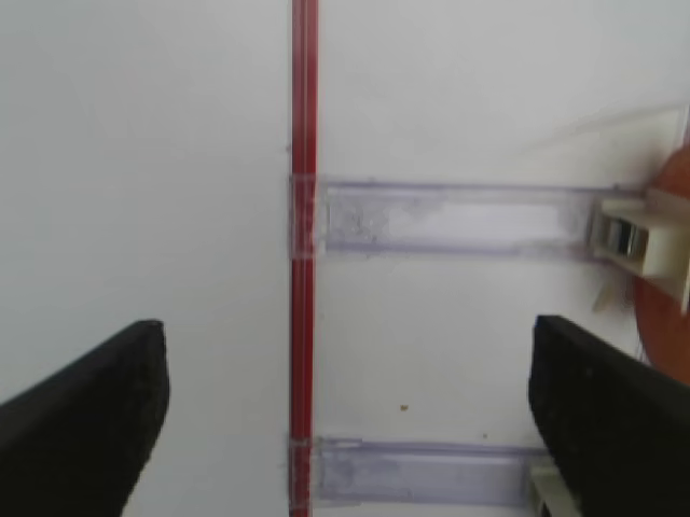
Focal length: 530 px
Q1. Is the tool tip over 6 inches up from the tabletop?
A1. no

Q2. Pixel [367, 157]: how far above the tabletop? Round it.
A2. It's 0 inches up.

